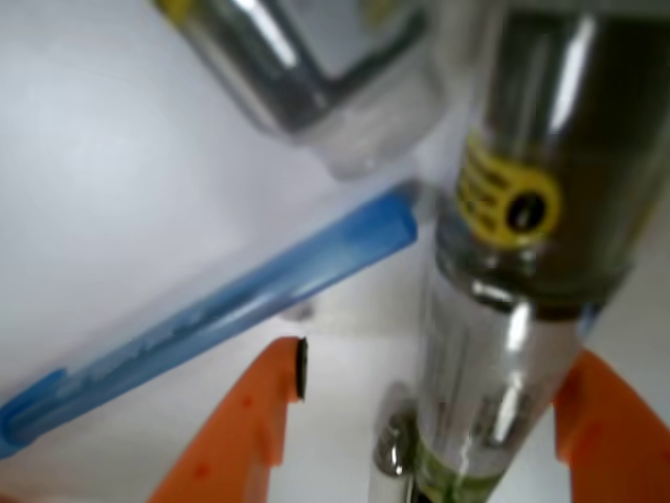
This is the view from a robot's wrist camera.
Of the spot at column 81, row 445 and the spot at column 396, row 330, nearest the camera position is the spot at column 396, row 330.
Along the camera's viewing axis, the spot at column 400, row 257 is 6 cm out.
The camera sees the spot at column 46, row 340 at a depth of 8 cm.
The camera sees the spot at column 196, row 346 at a depth of 7 cm.
Seen from the camera, the spot at column 327, row 303 lies at a depth of 7 cm.
Looking through the camera, the spot at column 381, row 344 is about 8 cm away.
The actual distance between the spot at column 396, row 330 and the spot at column 400, row 257 is close to 2 cm.
